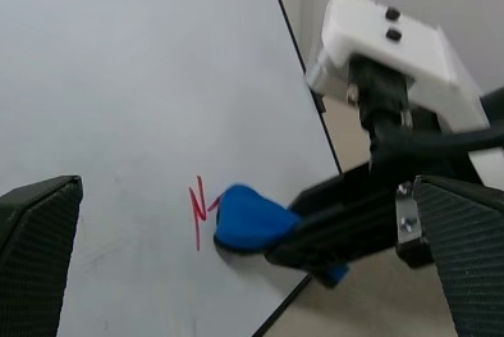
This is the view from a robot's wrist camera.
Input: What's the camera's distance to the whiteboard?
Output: About 24.9 centimeters.
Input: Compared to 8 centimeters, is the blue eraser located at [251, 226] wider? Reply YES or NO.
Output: NO.
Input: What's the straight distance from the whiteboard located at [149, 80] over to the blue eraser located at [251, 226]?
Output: About 8.7 centimeters.
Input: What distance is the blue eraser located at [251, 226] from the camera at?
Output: About 24.2 centimeters.
